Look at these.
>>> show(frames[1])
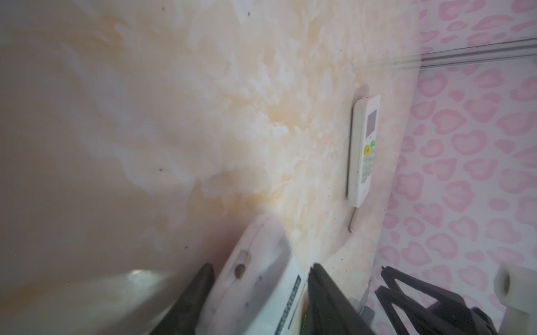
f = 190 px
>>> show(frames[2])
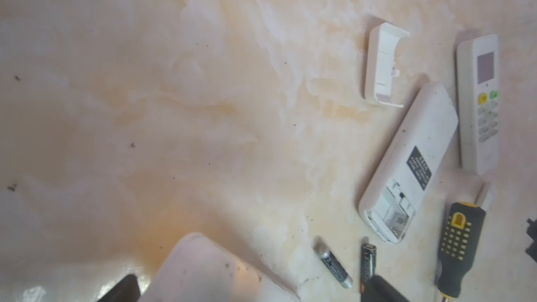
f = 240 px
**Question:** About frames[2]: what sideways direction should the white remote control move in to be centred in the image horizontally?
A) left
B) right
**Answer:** A)

